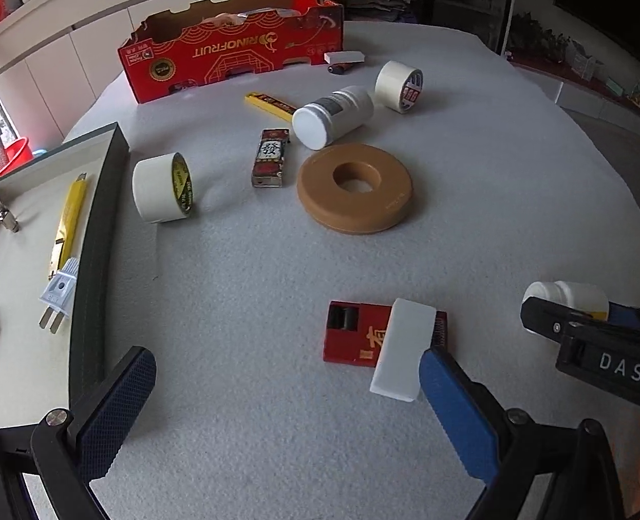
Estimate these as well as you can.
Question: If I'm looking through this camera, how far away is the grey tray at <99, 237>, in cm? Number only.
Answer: 18.5

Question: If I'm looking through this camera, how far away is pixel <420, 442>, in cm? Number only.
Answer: 13.8

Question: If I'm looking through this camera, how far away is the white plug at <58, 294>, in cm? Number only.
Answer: 15.6

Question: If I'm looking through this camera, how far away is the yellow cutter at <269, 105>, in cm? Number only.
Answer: 29.4

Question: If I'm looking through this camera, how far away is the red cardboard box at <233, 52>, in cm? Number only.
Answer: 32.7

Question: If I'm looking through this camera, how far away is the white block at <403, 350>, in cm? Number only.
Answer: 14.7

